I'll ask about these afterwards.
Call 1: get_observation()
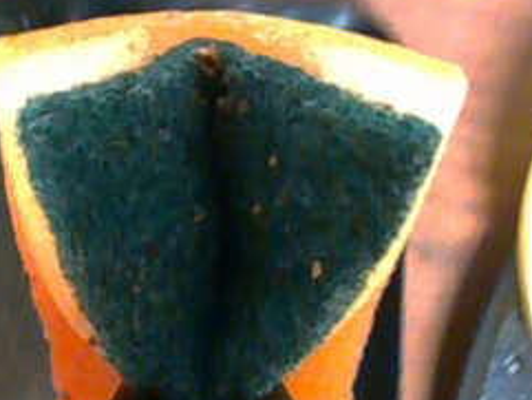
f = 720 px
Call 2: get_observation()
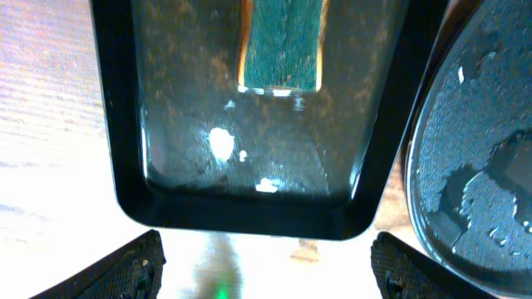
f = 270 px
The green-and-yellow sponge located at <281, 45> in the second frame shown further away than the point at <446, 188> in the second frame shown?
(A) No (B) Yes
(A) No
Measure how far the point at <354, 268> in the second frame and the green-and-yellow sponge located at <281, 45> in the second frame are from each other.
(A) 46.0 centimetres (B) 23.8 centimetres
(B) 23.8 centimetres
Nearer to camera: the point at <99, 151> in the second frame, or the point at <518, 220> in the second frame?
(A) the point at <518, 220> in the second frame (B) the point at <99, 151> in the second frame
(B) the point at <99, 151> in the second frame
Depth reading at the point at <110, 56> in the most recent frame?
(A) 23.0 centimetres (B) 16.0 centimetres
(B) 16.0 centimetres
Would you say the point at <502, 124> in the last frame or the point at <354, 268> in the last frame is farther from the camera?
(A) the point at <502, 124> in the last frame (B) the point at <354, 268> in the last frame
(B) the point at <354, 268> in the last frame
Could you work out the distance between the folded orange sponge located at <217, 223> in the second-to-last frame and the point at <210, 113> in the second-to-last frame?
1.3 centimetres
